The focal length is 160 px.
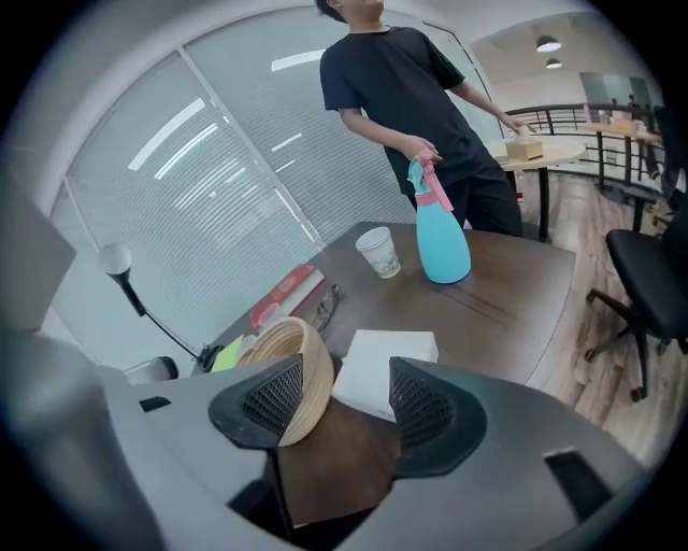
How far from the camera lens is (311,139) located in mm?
654

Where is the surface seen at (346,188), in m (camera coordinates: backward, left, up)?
(-0.793, -0.003, 0.460)

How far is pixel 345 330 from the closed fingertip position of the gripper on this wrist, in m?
0.189

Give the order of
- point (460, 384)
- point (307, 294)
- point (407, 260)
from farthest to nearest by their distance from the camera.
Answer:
point (307, 294)
point (407, 260)
point (460, 384)

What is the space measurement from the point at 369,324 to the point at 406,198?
94.4 centimetres

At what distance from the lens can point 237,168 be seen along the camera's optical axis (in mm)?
582

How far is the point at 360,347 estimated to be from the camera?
7.06 inches

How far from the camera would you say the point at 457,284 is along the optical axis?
22.6 cm

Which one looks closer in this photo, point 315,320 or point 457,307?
point 457,307

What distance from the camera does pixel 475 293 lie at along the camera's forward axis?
0.196 m

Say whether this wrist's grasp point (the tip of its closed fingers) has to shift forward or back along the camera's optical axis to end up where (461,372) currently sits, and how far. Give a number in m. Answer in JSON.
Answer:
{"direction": "back", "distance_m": 0.039}

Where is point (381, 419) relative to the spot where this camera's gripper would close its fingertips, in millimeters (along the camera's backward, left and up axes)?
(-39, -46, -108)

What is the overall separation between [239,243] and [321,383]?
0.752 meters

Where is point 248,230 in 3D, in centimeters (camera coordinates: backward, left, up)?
(-69.1, 46.3, 21.6)

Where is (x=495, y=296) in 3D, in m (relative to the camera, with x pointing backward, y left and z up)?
(-0.173, -0.202, -0.027)

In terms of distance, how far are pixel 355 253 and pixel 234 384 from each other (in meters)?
0.496

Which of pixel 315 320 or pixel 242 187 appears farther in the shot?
pixel 242 187

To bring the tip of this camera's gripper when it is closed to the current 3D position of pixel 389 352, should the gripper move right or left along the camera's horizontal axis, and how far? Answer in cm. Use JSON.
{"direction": "right", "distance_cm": 5.2}

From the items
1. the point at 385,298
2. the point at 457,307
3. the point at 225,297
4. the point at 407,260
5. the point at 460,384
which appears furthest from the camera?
the point at 225,297

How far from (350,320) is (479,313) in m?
0.212

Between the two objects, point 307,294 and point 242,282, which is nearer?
point 307,294

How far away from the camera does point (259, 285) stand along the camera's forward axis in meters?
0.774

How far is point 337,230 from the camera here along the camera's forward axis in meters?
0.845

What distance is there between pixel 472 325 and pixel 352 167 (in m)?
0.883

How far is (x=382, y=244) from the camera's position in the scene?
11.44 inches

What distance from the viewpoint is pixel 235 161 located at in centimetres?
57.0

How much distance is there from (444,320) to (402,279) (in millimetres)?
126
